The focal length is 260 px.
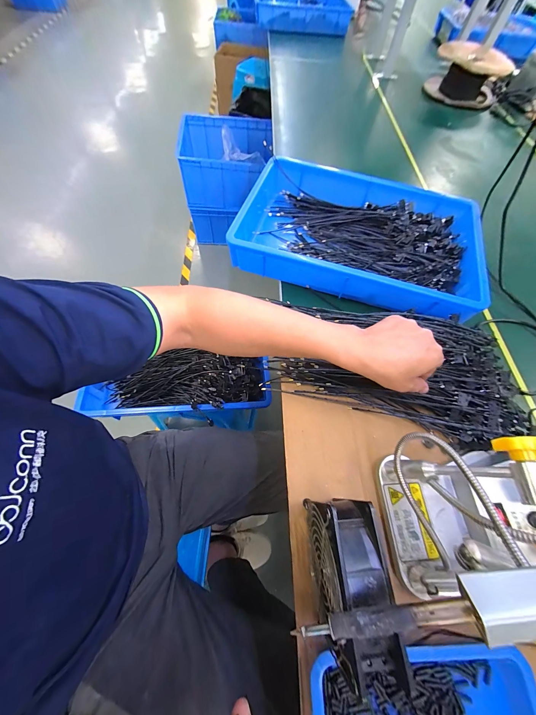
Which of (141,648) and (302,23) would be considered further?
(302,23)

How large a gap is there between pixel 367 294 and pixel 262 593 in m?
0.638

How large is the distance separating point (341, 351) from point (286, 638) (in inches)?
18.46

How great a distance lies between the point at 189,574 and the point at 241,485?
0.704 ft

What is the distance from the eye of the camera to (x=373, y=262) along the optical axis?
0.528 metres

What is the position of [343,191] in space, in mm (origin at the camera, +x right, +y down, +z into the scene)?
(170, -376, 589)

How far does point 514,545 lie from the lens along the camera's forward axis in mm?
189

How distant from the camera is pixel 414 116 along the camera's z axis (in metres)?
1.051

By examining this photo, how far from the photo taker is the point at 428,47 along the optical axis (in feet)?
4.488

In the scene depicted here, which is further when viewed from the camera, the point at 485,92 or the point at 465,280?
the point at 485,92

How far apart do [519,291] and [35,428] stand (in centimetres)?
90.1

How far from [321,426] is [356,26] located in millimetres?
2407

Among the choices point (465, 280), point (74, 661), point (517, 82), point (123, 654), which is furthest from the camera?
point (517, 82)

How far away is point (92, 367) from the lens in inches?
9.11

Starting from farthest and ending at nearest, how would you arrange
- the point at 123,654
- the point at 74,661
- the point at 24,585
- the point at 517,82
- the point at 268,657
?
the point at 517,82 > the point at 268,657 > the point at 123,654 > the point at 74,661 > the point at 24,585

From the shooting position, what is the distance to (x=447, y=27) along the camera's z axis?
1276 mm

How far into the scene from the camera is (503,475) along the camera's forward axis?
0.238 meters

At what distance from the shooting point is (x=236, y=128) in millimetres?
1448

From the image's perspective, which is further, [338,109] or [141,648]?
[338,109]

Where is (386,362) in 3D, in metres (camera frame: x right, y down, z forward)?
(0.137, 0.005, 0.299)

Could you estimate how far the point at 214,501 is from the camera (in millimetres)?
469

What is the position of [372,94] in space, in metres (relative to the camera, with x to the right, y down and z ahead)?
(0.400, -1.007, 0.995)

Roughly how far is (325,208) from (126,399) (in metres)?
0.643
